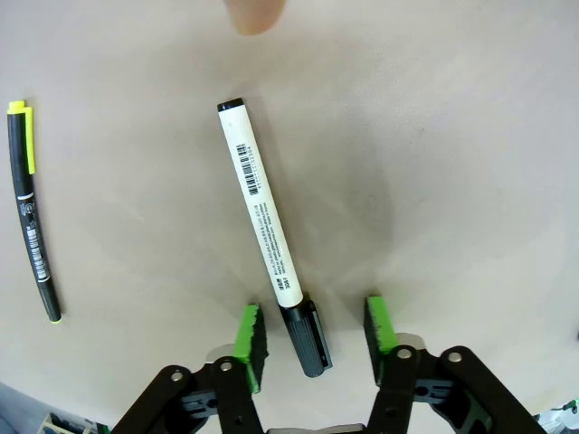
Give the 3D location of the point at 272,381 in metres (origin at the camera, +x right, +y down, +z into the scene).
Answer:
(-0.009, 0.094, 0.175)

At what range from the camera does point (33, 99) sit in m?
0.11

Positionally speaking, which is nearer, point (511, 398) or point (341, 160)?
point (511, 398)

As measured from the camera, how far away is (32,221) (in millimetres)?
134

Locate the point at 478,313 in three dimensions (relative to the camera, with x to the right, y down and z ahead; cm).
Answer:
(10.2, 5.0, 15.0)

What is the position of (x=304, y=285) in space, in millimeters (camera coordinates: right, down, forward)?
(7, 29, 146)

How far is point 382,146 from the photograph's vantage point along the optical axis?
11.8 centimetres

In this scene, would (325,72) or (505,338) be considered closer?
(325,72)

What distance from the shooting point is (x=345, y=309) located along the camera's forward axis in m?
0.15

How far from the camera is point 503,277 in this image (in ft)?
0.46

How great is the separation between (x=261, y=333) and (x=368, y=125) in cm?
9.6

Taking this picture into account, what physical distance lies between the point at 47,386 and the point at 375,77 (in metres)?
0.34

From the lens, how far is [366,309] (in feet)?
0.46

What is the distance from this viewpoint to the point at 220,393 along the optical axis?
0.09 m

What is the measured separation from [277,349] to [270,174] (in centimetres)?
9.4

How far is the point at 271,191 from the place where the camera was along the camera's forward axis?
12.8 cm

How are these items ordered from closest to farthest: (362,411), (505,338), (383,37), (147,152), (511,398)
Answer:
1. (511,398)
2. (383,37)
3. (147,152)
4. (505,338)
5. (362,411)

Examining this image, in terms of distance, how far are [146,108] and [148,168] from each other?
0.03 m

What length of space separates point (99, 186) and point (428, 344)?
18.4 cm

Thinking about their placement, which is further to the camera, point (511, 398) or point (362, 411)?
point (362, 411)

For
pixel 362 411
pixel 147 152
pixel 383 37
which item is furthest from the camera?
pixel 362 411

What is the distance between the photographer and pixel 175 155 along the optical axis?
4.86 inches
